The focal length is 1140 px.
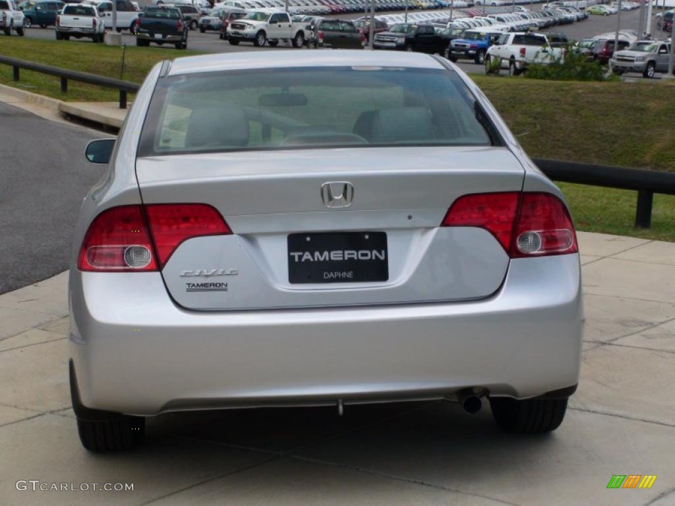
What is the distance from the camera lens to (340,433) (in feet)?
16.3

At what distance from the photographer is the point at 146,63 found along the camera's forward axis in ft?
111

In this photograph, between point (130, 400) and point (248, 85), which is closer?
point (130, 400)

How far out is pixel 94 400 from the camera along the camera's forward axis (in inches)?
161

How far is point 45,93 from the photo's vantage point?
25547mm

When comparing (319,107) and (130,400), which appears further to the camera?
(319,107)

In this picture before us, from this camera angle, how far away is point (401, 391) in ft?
13.2

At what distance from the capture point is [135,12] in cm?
6278

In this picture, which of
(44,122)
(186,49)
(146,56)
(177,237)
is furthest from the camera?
(186,49)

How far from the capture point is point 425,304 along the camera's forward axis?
13.2 ft

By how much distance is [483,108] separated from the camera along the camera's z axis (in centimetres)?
497

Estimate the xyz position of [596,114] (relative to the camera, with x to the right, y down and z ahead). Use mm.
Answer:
(4642, -2483, 20422)

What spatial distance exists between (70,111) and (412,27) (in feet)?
125

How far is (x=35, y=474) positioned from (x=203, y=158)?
4.67 feet

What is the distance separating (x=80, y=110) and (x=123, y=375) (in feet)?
61.3

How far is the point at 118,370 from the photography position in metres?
3.99

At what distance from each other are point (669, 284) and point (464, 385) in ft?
14.8

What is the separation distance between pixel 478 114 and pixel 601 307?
2.89 m

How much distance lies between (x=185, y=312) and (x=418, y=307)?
2.66 ft

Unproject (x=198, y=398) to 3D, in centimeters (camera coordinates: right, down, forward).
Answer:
(-49, 51, 400)

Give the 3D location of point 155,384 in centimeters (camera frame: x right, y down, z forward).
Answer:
(-64, 46, 399)

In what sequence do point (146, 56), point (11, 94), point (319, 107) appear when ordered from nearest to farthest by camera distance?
point (319, 107) → point (11, 94) → point (146, 56)

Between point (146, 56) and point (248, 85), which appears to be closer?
point (248, 85)
